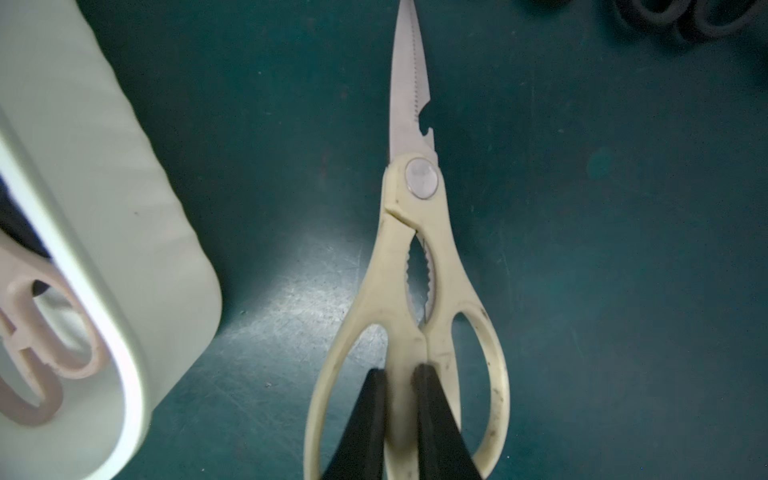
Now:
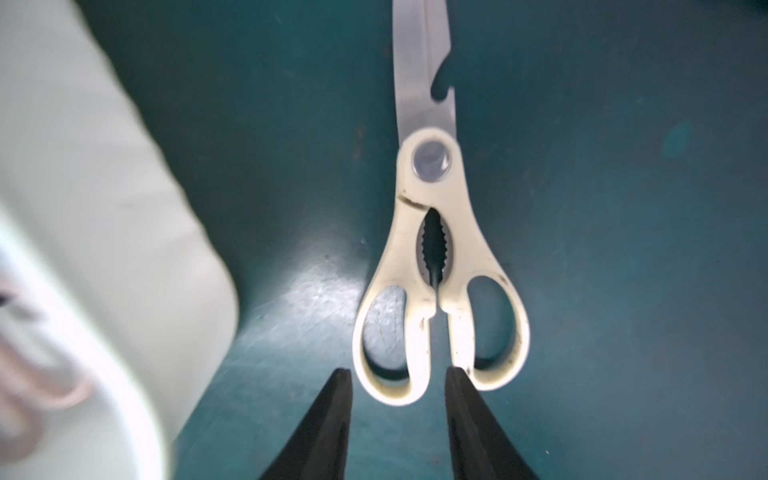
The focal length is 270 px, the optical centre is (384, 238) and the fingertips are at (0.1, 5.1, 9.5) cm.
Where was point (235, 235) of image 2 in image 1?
[221, 240]
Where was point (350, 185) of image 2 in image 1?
[317, 200]
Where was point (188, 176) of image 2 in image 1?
[181, 185]
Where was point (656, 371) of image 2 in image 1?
[610, 379]
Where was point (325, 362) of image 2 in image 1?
[297, 356]
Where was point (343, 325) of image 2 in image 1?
[312, 322]
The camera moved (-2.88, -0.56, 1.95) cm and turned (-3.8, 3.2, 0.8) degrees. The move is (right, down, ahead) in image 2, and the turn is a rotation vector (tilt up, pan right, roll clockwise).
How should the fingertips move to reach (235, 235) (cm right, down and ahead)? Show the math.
Match in image 1: (221, 240)
Lens distortion: small
Corrected for the turn = (221, 240) rotated by (3.8, -3.2, -0.8) degrees = (199, 224)
Shift in x = 199 - 235 = -36 px
Pixels from centre = 199 - 384 = -185 px
Depth = (focal length * move right - pixels from centre * move ahead) / shift = (270 * (-2.88) - (-185) * 1.95) / (-36) = (-777.6 - (-360.75)) / (-36) = -416.85 / (-36) = 11.6 cm
Right of the camera = (x - centre x) * depth / focal length = (235 - 384) * 11.6 / 270 = -6.4 cm
Down from the camera = (y - centre y) * depth / focal length = (235 - 238) * 11.6 / 270 = -0.1 cm
Offset = (right, down, depth) - fingertips = (-6.4, -0.1, 11.6) - (0.1, 5.1, 9.5) = (-6.5, -5.2, 2.1) cm
If I closed now, would that point be between the fingertips? no
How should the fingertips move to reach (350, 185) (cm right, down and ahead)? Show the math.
Match in image 1: (317, 200)
Lens distortion: small
Corrected for the turn = (317, 200) rotated by (3.8, -3.2, -0.8) degrees = (299, 182)
Shift in x = 299 - 350 = -51 px
Pixels from centre = 299 - 384 = -85 px
Depth = (focal length * move right - pixels from centre * move ahead) / shift = (270 * (-2.88) - (-85) * 1.95) / (-51) = (-777.6 - (-165.75)) / (-51) = -611.85 / (-51) = 12.0 cm
Right of the camera: about -1.5 cm
Down from the camera: about -2.2 cm
Offset = (right, down, depth) - fingertips = (-1.5, -2.2, 12.0) - (0.1, 5.1, 9.5) = (-1.6, -7.3, 2.5) cm
If I closed now, would that point be between the fingertips? no
